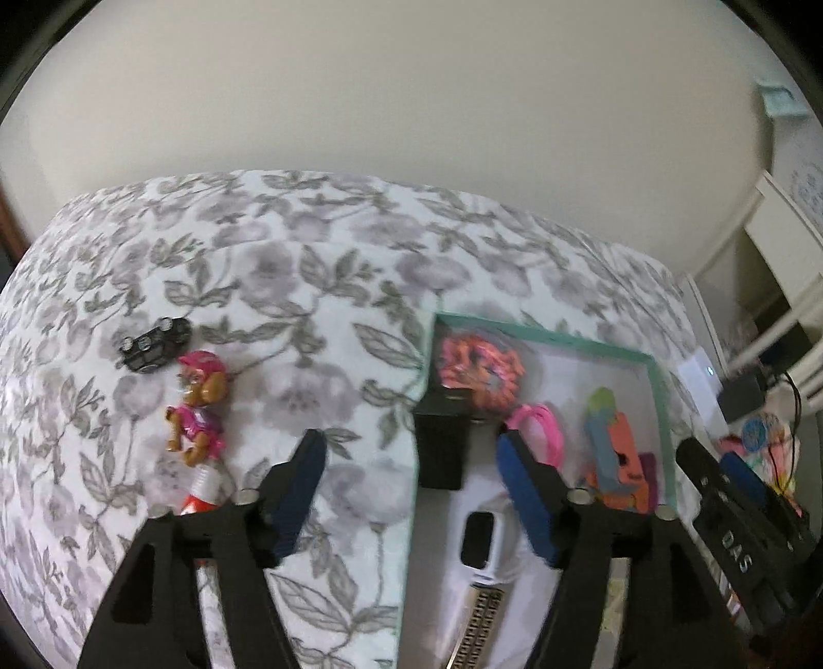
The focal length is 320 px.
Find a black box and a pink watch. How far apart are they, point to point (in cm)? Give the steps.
Black box: pixel (441, 448), depth ≈ 16.3 cm
Pink watch: pixel (538, 427), depth ≈ 22.5 cm
Difference across the image ≈ 8.3 cm
Depth difference = 22.5 - 16.3 = 6.2 cm
Total distance = √(difference across the image² + depth difference²) = √(8.3² + 6.2²) = 10.4 cm
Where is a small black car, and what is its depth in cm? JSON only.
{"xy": [155, 345], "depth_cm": 19.0}
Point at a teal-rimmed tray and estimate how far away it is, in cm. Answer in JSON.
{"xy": [546, 337], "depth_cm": 24.3}
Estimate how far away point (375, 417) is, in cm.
21.8
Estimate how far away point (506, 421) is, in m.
0.21
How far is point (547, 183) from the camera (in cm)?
34.7
